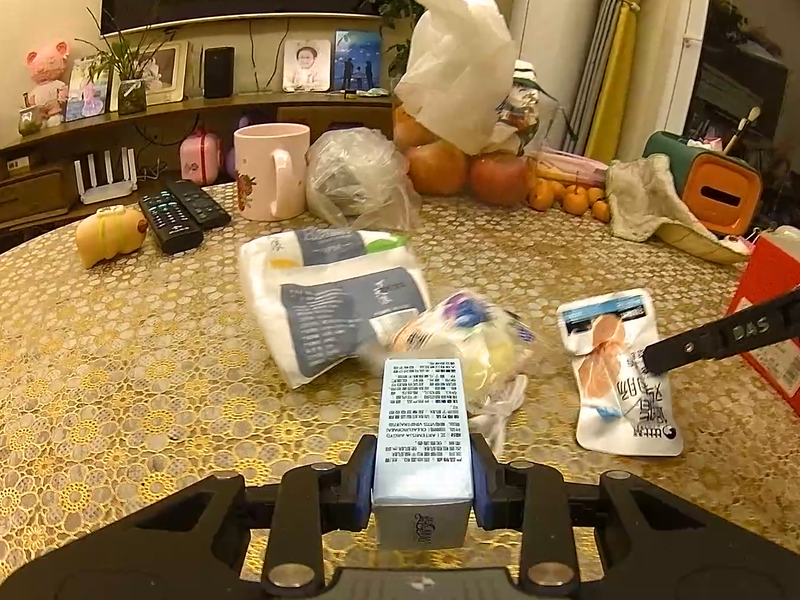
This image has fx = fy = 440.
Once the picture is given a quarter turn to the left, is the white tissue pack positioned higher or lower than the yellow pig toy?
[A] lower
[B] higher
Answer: [B] higher
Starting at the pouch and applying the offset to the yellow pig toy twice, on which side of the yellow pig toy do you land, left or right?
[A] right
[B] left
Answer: [B] left
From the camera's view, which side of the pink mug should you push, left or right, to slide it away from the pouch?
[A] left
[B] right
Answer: [B] right
